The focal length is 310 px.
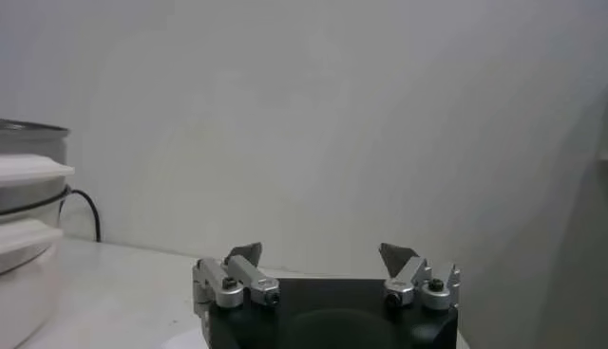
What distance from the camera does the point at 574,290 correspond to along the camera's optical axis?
0.514 m

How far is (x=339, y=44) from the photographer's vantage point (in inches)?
19.92

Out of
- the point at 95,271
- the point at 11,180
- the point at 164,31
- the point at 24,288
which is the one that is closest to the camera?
the point at 11,180

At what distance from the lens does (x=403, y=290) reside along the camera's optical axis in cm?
14.6

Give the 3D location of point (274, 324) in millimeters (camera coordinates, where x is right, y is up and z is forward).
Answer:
(-14, -62, 129)

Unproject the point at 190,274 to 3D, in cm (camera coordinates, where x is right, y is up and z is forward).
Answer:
(-19.4, -16.4, 51.3)

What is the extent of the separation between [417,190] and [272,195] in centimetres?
25.0

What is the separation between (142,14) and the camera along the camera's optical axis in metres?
0.550

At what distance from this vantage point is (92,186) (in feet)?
1.930

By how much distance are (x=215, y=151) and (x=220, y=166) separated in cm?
2.9

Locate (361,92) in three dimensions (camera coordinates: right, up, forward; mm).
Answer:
(89, 137, 512)

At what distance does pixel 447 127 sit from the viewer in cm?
50.4

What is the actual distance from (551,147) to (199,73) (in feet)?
1.965

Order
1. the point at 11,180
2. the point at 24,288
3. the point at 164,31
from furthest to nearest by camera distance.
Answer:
the point at 164,31 > the point at 24,288 > the point at 11,180

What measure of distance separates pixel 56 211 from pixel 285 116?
0.339 metres

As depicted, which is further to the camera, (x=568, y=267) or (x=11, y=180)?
(x=568, y=267)

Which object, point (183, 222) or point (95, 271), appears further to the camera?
point (183, 222)

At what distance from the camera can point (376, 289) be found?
0.162m

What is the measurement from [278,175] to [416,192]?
23.7cm

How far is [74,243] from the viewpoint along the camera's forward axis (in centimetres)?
58.1

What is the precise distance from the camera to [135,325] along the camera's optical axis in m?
0.368

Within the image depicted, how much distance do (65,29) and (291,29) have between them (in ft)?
1.386
